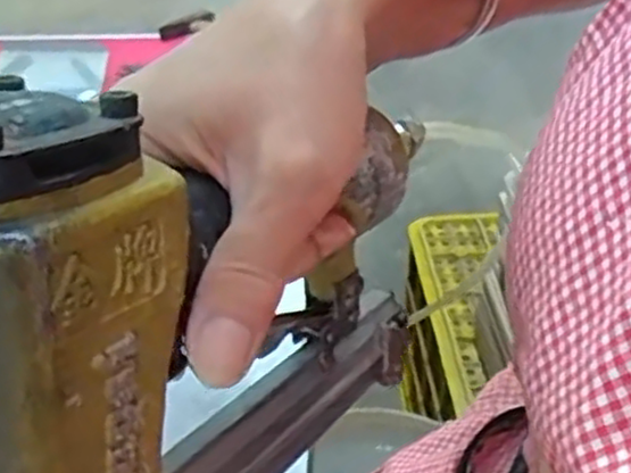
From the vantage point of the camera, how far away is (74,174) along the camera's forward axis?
15.2 cm

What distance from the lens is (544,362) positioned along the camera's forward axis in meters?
0.21

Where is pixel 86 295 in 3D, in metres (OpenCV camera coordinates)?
(-0.046, 0.012, 0.156)

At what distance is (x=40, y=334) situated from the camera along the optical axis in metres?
0.15

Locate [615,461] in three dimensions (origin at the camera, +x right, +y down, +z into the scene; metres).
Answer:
(0.063, 0.047, 0.173)

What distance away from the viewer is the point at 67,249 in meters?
0.15

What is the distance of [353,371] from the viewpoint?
33.1cm

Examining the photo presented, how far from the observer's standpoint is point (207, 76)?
0.22 metres

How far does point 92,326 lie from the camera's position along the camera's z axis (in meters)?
0.16

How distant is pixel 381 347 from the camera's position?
0.35 m

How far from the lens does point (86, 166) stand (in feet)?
0.51
